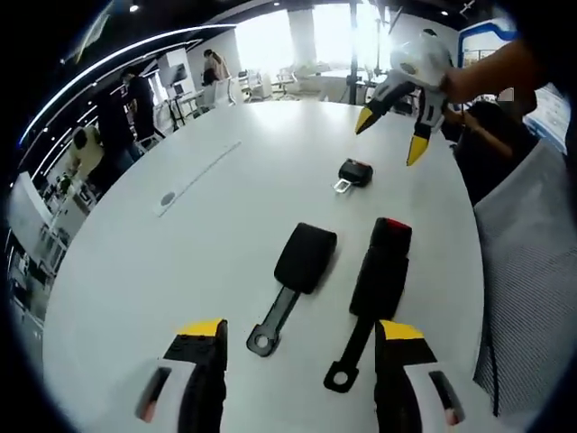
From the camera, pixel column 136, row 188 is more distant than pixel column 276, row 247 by 14.6 cm.
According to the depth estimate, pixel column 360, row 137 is 42.3 cm from the camera.
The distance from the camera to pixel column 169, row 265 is 22.7 cm.
